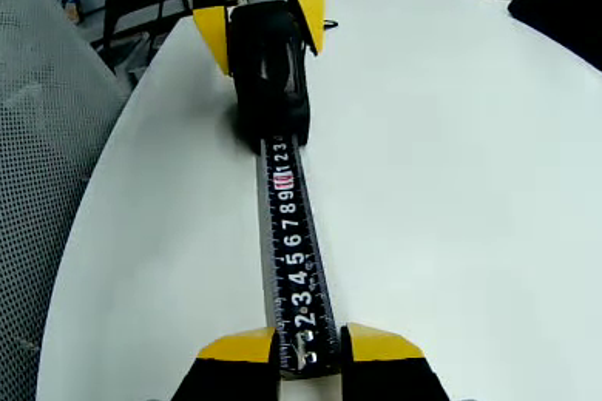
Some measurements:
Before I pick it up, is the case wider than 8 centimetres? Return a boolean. false
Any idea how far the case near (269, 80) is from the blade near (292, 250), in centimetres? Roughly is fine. 10 centimetres
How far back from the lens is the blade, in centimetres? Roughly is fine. 14 centimetres
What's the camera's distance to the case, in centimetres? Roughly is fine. 18 centimetres
